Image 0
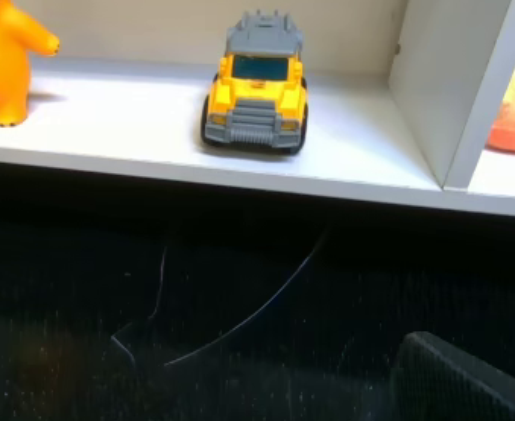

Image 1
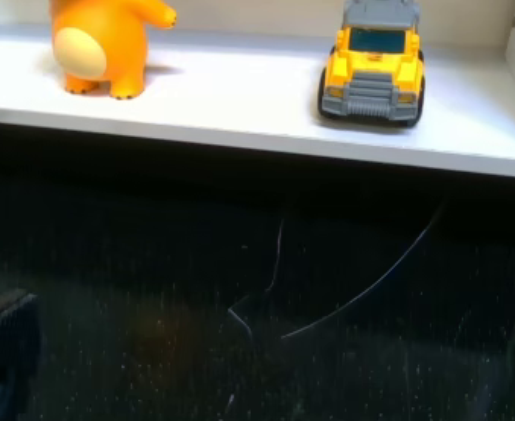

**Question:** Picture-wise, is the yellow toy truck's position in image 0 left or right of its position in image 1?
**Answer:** Left

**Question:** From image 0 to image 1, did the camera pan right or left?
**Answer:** Left

